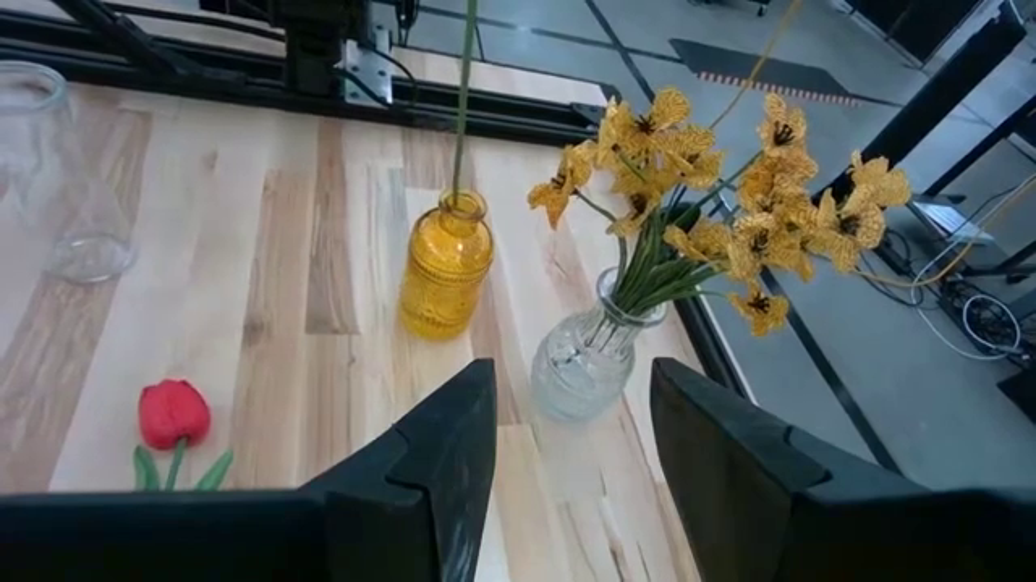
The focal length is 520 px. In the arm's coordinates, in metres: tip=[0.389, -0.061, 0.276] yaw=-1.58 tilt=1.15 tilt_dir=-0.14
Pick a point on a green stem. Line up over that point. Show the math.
Green stem: at (182, 443)
Spot straight below the gripper: below the picture
Error right in the picture ≈ -0.158 m
Error up in the picture ≈ 0.097 m
Picture right, in the arm's axes = (cos(yaw), sin(yaw)) = (cos(-1.58), sin(-1.58)) = (-0.009, -1.000)
Picture up, in the arm's axes = (-sin(yaw), cos(yaw)) = (1.000, -0.009)
Move = error right × picture right + error up × picture up = -0.158 × (-0.009, -1.000) + 0.097 × (1.000, -0.009) = (0.098, 0.157) m
Goal = tip + move = (0.389, -0.061) + (0.098, 0.157) = (0.487, 0.096) m
Length of the move = √(0.098² + 0.157²) = 0.185 m
Lined up already (within 0.02 m)? 0.185 ≥ 0.02, so no
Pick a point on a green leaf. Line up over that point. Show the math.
Green leaf: at (224, 461)
Spot straight below the gripper: below the picture
Error right in the picture ≈ -0.132 m
Error up in the picture ≈ 0.091 m
Picture right, in the arm's axes = (cos(yaw), sin(yaw)) = (cos(-1.58), sin(-1.58)) = (-0.009, -1.000)
Picture up, in the arm's axes = (-sin(yaw), cos(yaw)) = (1.000, -0.009)
Move = error right × picture right + error up × picture up = -0.132 × (-0.009, -1.000) + 0.091 × (1.000, -0.009) = (0.092, 0.131) m
Goal = tip + move = (0.389, -0.061) + (0.092, 0.131) = (0.481, 0.070) m
Length of the move = √(0.092² + 0.131²) = 0.160 m
Lined up already (within 0.02 m)? 0.160 ≥ 0.02, so no
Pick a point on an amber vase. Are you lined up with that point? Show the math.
Amber vase: at (450, 236)
Spot straight below the gripper: below the picture
Error right in the picture ≈ -0.019 m
Error up in the picture ≈ 0.231 m
Picture right, in the arm's axes = (cos(yaw), sin(yaw)) = (cos(-1.58), sin(-1.58)) = (-0.009, -1.000)
Picture up, in the arm's axes = (-sin(yaw), cos(yaw)) = (1.000, -0.009)
Move = error right × picture right + error up × picture up = -0.019 × (-0.009, -1.000) + 0.231 × (1.000, -0.009) = (0.231, 0.017) m
Goal = tip + move = (0.389, -0.061) + (0.231, 0.017) = (0.620, -0.044) m
Length of the move = √(0.231² + 0.017²) = 0.232 m
Lined up (within 0.02 m)? 0.232 ≥ 0.02, so no
